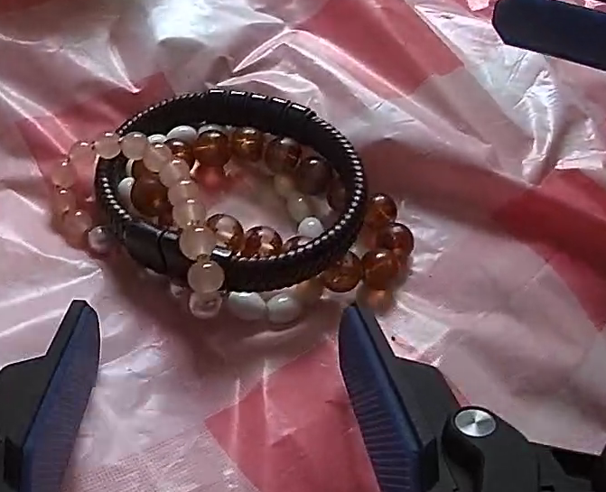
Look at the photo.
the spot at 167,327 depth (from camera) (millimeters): 137
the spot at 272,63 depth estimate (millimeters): 194
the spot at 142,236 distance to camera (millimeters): 135
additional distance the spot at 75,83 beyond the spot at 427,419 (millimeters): 81
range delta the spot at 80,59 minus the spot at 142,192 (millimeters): 26
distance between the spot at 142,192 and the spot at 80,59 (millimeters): 65
